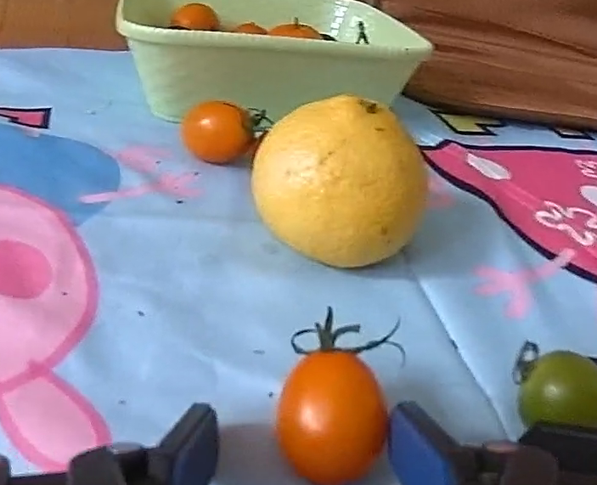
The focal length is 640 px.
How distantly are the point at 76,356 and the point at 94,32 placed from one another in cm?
34.0

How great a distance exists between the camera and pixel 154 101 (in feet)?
1.051

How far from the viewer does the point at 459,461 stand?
0.361 feet

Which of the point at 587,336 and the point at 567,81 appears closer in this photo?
the point at 587,336

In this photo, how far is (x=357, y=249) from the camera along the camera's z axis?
21.7 cm

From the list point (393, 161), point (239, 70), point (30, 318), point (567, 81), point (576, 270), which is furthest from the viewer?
point (567, 81)

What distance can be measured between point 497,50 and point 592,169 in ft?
0.626

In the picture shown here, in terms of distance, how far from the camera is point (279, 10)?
0.437 meters

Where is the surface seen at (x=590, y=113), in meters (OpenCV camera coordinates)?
(0.212, -0.096, 0.422)

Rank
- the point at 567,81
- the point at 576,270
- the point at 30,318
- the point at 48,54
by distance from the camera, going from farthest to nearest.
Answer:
the point at 567,81 → the point at 48,54 → the point at 576,270 → the point at 30,318

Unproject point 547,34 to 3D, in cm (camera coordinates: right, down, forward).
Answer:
(22.6, -19.3, 52.7)

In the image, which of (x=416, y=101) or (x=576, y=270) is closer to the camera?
(x=576, y=270)

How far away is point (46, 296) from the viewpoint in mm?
198

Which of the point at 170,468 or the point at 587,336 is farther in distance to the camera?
the point at 587,336

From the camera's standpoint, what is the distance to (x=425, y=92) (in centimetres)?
41.1

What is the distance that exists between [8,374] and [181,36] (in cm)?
17.7

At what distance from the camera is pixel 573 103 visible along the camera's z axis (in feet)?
1.466

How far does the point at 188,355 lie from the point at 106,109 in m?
0.191

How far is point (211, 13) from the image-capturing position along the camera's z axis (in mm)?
404

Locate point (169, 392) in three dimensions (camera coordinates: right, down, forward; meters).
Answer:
(-0.037, 0.042, 0.174)

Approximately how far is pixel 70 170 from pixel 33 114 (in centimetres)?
7.3

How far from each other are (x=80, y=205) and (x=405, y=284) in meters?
0.132

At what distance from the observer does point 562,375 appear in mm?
166
